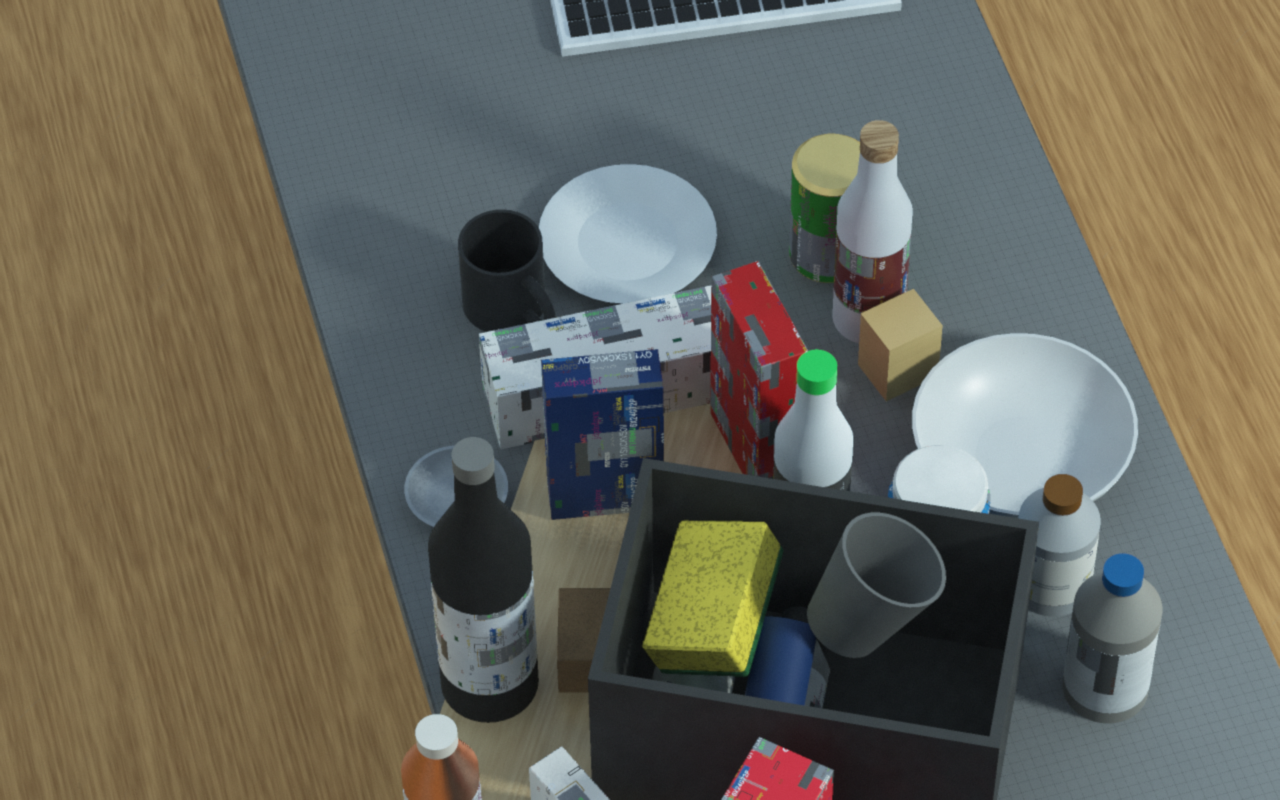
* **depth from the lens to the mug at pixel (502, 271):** 3.29 m.
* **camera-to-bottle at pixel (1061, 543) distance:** 3.01 m.
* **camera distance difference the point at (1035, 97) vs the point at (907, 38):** 0.86 m.
